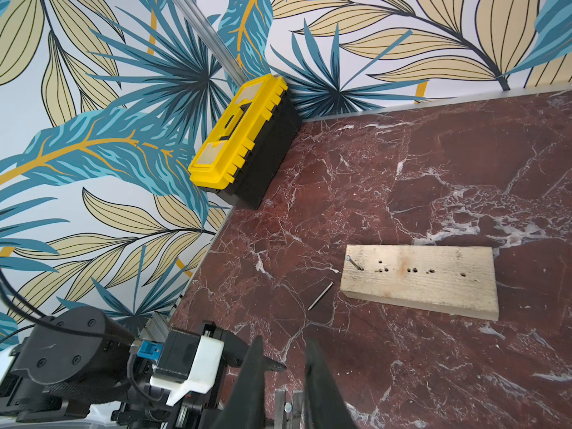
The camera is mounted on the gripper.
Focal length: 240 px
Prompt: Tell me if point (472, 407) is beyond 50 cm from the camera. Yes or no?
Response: no

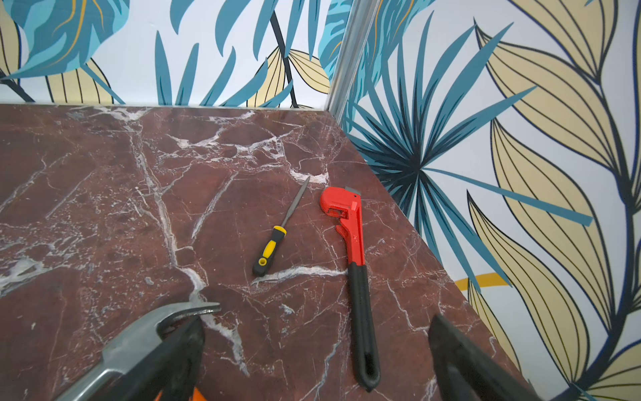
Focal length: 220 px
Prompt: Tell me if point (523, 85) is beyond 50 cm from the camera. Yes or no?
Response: no

